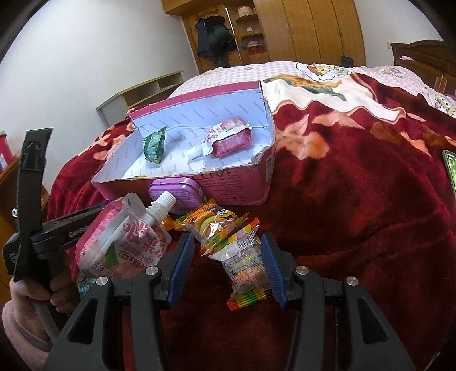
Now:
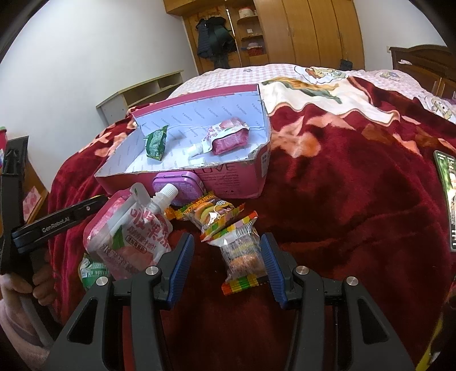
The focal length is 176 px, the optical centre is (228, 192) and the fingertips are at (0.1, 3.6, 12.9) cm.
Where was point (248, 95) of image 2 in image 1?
[250, 93]
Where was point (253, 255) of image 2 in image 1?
[259, 268]
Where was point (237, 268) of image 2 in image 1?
[242, 284]
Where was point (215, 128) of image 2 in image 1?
[215, 128]
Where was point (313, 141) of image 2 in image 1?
[320, 141]
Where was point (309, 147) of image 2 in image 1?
[316, 148]
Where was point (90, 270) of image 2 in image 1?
[86, 284]
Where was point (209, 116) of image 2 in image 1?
[209, 116]
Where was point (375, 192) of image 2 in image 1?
[389, 197]
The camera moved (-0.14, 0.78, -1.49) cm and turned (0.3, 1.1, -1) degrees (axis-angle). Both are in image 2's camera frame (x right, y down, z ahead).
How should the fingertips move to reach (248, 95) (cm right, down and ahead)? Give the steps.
Match in image 1: (250, 93)
Lens distortion: too large to triangulate
Depth by eye ≈ 25.2 cm
Right of the camera ≈ 3.3 cm
Down from the camera ≈ -15.6 cm
Offset = (right, down, depth) − fingertips = (3.3, -15.6, 25.2) − (0.1, 3.6, 12.9) = (3.2, -19.2, 12.3) cm
Between the fingers? no
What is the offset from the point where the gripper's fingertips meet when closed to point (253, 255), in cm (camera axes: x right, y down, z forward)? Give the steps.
Match in image 1: (259, 268)
Lens distortion: too large to triangulate
Depth by eye ≈ 12.6 cm
Right of the camera ≈ 1.9 cm
Down from the camera ≈ 4.8 cm
Offset = (right, down, depth) − fingertips = (1.9, 4.8, 12.6) − (0.1, 3.6, 12.9) = (1.8, 1.2, -0.3) cm
Between the fingers? maybe
